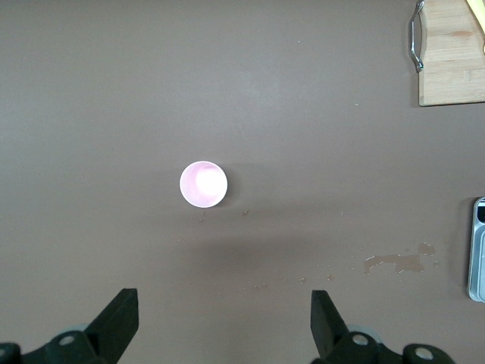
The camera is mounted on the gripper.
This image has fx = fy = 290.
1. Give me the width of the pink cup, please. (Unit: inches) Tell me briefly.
I'd estimate 3.3 inches.
